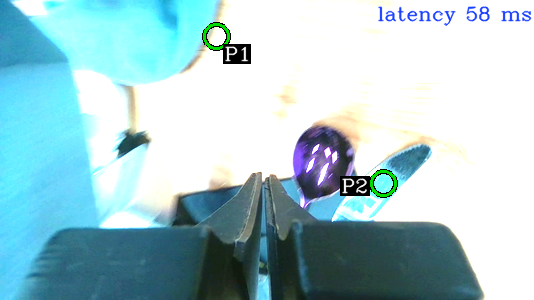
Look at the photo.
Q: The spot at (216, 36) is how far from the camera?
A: Along the camera's viewing axis, the spot at (216, 36) is 18.3cm out.
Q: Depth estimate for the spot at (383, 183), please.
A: Seen from the camera, the spot at (383, 183) lies at a depth of 16.0cm.
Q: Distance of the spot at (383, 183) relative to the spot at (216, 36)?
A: The segment joining the spot at (216, 36) and the spot at (383, 183) has a length of 14.5cm.
